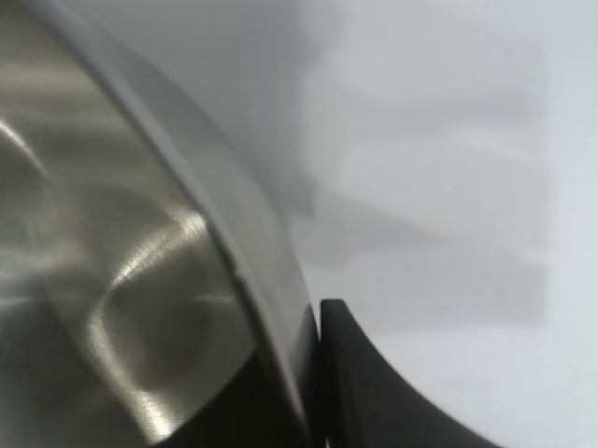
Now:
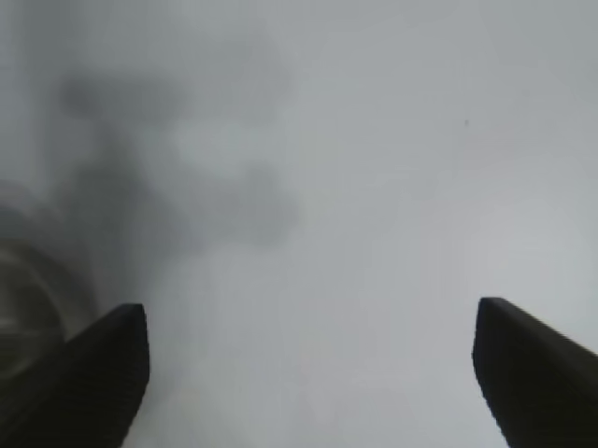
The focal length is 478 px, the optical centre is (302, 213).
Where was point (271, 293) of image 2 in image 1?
out of view
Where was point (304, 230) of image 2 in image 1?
out of view
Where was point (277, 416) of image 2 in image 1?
out of view
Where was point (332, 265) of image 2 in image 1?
out of view
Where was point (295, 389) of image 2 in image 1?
out of view
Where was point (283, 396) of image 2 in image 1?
out of view
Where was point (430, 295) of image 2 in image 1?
out of view
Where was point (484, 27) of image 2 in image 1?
out of view
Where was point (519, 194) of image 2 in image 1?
out of view
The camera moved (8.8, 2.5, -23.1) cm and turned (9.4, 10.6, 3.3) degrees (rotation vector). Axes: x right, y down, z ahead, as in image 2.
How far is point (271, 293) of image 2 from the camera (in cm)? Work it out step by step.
In image 1: out of view, so can't triangulate
Depth by eye ~ 39.5 cm
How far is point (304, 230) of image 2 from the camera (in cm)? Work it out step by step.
In image 1: out of view, so can't triangulate
Depth by eye ~ 39.3 cm
